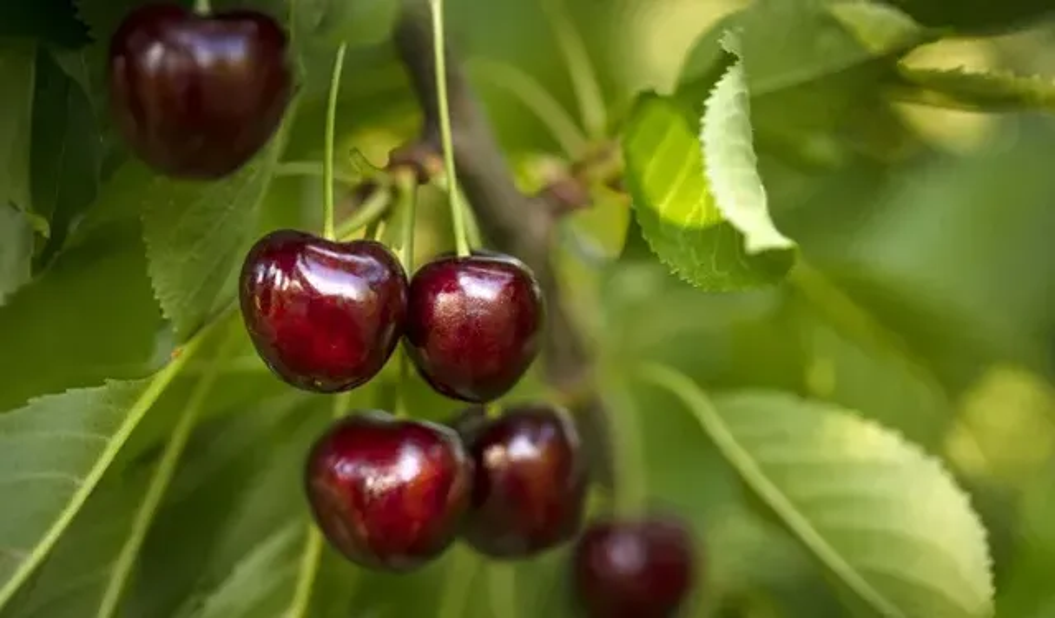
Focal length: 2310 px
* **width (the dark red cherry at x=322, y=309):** 2.5 cm
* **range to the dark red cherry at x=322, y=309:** 33.1 cm
